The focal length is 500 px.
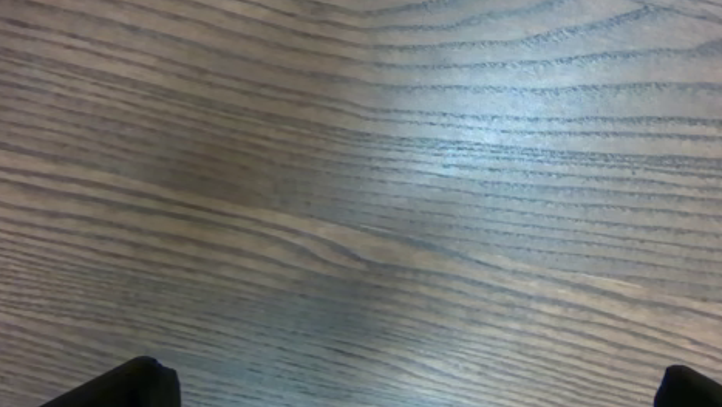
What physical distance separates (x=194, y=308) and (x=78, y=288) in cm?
5.0

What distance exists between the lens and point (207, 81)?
0.21 m

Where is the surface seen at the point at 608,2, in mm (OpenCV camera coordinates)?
(106, -86, 205)

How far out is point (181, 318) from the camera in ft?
0.75

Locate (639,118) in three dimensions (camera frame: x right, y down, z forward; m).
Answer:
(0.123, -0.038, 0.210)

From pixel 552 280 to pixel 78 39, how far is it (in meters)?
0.23

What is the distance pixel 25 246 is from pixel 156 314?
0.06 meters

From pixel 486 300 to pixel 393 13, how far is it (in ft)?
0.43

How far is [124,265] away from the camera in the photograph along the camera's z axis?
0.23m

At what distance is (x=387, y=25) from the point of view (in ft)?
0.69

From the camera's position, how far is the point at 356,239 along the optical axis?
0.22 m

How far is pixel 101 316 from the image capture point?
0.23m

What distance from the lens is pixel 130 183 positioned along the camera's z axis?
22.1 cm

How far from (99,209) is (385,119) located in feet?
0.41

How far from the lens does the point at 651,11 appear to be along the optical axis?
0.20m

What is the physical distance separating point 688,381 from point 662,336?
0.17 meters

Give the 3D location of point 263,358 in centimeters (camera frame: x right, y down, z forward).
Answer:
(-4.3, 6.9, 22.9)

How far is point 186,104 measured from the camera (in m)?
0.22
